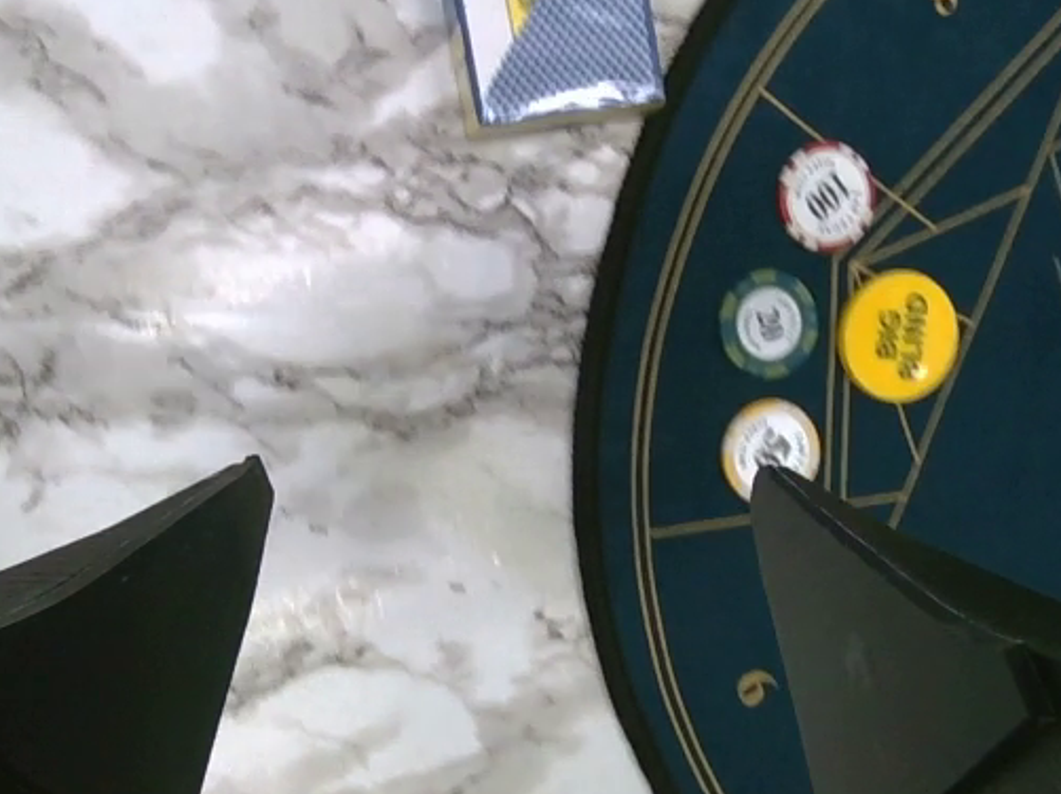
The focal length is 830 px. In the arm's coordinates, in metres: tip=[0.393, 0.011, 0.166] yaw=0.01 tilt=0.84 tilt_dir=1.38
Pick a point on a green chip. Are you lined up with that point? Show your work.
Green chip: pixel (766, 317)
Spot straight below the gripper: (434, 410)
Gap right in the image ~ 0.123 m
Gap up in the image ~ 0.034 m
Image right, in the arm's axes = (cos(yaw), sin(yaw)) = (cos(0.01), sin(0.01)) = (1.000, 0.010)
Image up, in the arm's axes = (-sin(yaw), cos(yaw)) = (-0.010, 1.000)
Move = gap right * image right + gap up * image up = 0.123 * (1.000, 0.010) + 0.034 * (-0.010, 1.000) = (0.123, 0.035) m
Target = tip + move = (0.393, 0.011) + (0.123, 0.035) = (0.516, 0.046) m
Length of the move = sqrt(0.123**2 + 0.035**2) = 0.128 m
Lined up (within 0.02 m)? 0.128 >= 0.02, so no
